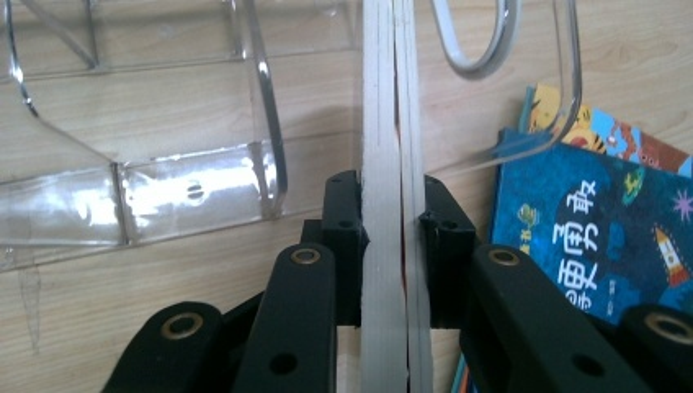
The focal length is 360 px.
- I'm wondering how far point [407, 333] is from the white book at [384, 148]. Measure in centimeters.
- about 4.7 centimeters
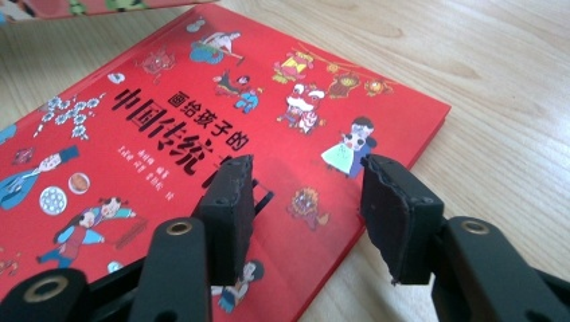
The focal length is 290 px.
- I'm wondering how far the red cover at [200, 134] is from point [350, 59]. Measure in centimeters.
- about 9.7 centimeters
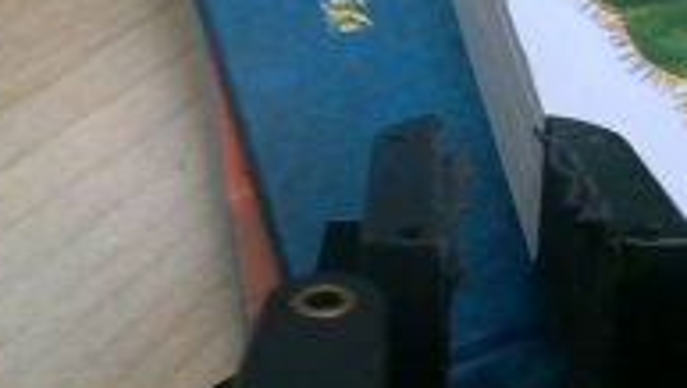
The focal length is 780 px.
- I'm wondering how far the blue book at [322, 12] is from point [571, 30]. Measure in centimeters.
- about 4.2 centimeters
